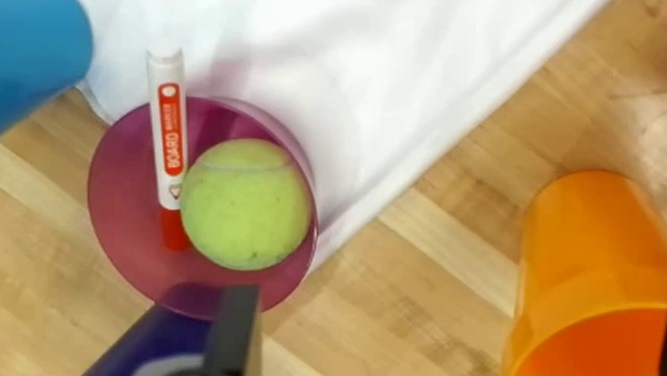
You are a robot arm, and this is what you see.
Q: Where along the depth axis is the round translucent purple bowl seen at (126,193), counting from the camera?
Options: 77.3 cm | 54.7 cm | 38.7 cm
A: 38.7 cm
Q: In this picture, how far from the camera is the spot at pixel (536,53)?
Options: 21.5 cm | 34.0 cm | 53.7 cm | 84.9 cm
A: 34.0 cm
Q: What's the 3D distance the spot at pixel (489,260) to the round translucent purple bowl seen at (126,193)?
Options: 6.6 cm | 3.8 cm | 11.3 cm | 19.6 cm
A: 19.6 cm
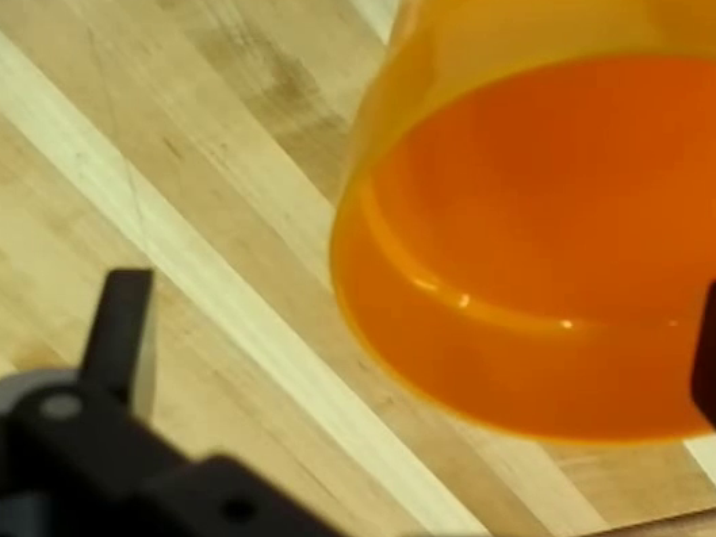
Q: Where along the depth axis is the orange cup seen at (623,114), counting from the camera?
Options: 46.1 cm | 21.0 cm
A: 21.0 cm
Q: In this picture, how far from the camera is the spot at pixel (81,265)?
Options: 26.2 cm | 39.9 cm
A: 39.9 cm
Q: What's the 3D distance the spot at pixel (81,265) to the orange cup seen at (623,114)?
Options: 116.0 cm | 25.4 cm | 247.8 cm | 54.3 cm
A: 25.4 cm
